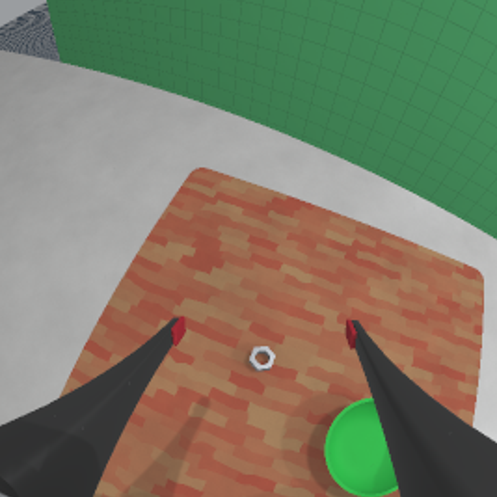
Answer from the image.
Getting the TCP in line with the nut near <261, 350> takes 11 mm to the left and 75 mm down.
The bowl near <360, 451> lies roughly 182 mm from the fingertips.
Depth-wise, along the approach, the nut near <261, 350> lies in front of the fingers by 117 mm.
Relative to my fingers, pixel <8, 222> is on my left.
